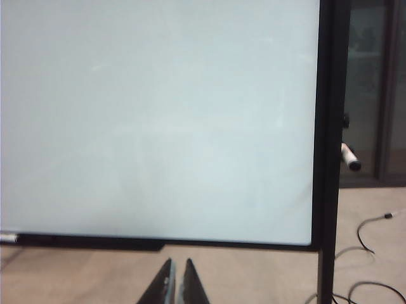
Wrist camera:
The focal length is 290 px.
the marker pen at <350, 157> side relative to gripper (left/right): right
